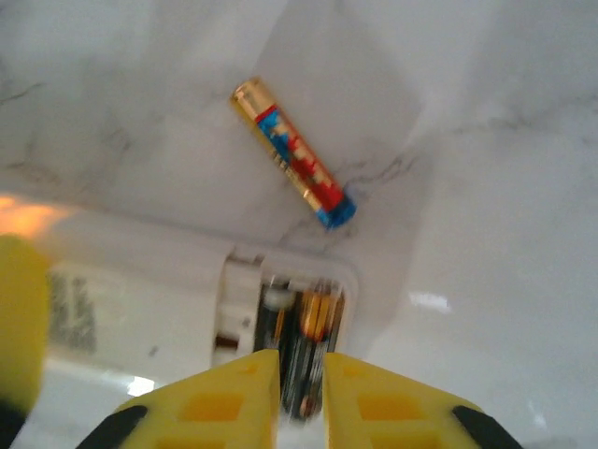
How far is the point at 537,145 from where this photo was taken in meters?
0.09

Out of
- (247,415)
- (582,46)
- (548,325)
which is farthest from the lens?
(548,325)

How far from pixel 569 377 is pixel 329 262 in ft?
0.26

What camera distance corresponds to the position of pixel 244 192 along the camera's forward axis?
10.5 centimetres

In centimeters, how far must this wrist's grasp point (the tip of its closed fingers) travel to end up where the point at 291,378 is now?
1.5

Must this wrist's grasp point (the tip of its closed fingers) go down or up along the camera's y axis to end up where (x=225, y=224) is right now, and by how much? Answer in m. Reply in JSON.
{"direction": "up", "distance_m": 0.037}

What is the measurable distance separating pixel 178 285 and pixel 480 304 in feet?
0.28

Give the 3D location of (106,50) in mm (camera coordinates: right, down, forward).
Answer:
(-52, -48, 98)

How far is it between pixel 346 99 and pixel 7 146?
0.341ft

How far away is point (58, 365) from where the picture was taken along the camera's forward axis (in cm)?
11.4

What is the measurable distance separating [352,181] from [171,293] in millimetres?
57

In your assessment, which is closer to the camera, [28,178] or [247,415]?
[247,415]

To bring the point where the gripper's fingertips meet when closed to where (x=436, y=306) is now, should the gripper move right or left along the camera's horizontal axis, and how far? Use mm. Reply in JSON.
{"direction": "right", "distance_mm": 39}

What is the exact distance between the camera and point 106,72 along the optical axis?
0.329 feet

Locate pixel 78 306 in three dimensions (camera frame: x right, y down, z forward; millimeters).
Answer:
(-63, 22, 104)

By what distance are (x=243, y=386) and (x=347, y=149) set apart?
0.204 feet

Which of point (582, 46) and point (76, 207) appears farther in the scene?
point (76, 207)

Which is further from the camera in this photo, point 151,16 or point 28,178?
point 28,178

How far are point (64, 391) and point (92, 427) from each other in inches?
0.73

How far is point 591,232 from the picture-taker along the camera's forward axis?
93mm

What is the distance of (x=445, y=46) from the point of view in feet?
0.28

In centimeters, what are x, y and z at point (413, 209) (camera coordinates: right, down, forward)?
(3.1, -0.5, 9.9)

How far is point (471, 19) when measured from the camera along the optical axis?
8.3cm

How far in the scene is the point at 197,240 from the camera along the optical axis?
10.1cm

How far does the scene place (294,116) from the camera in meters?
0.10

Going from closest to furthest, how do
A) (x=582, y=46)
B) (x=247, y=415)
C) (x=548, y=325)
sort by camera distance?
(x=247, y=415) → (x=582, y=46) → (x=548, y=325)

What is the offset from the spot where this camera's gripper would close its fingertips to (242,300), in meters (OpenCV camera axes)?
(-0.016, -0.017, 0.004)
